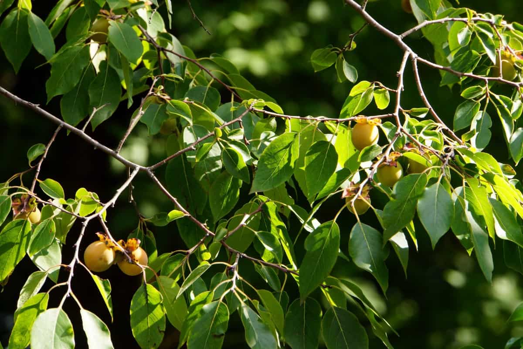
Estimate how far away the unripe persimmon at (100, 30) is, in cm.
680.0
